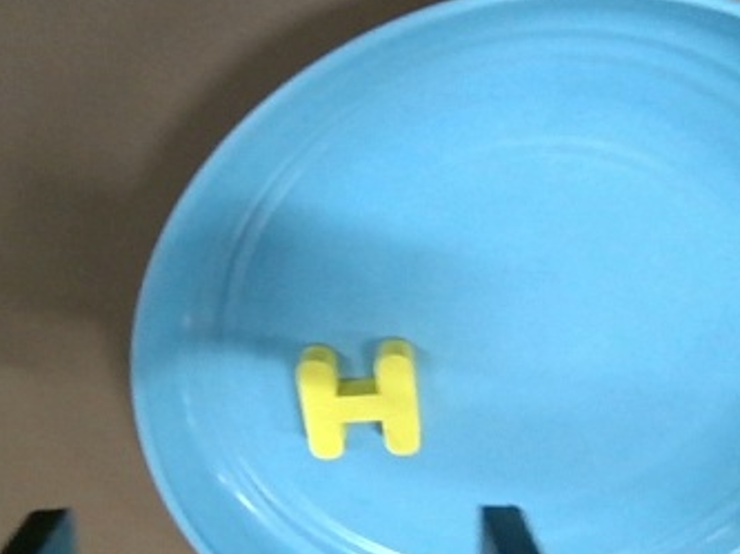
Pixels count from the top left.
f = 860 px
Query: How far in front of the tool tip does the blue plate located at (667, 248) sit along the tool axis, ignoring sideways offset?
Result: It's 50 mm.
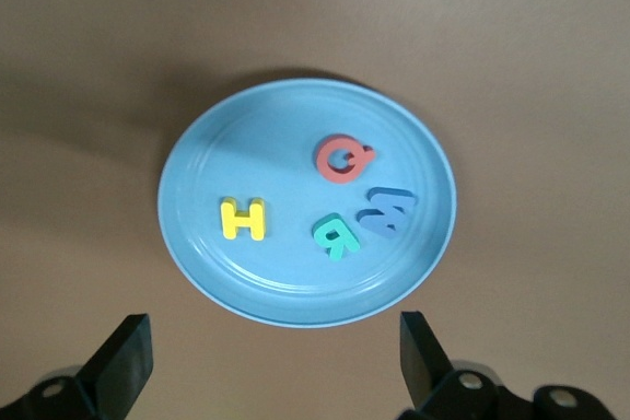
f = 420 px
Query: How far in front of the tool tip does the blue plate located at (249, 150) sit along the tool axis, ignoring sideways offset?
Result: It's 124 mm.
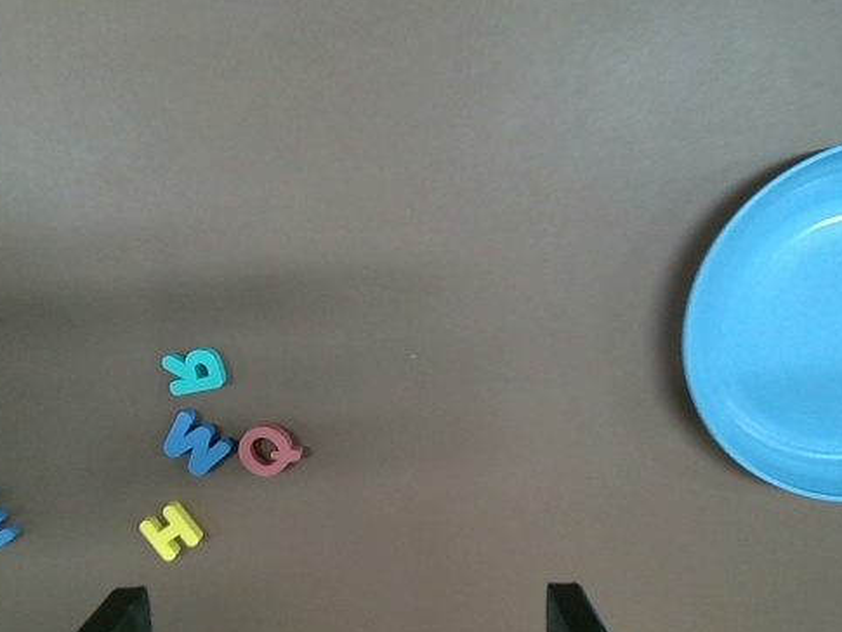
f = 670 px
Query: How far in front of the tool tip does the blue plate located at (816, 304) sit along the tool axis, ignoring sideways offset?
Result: It's 211 mm.
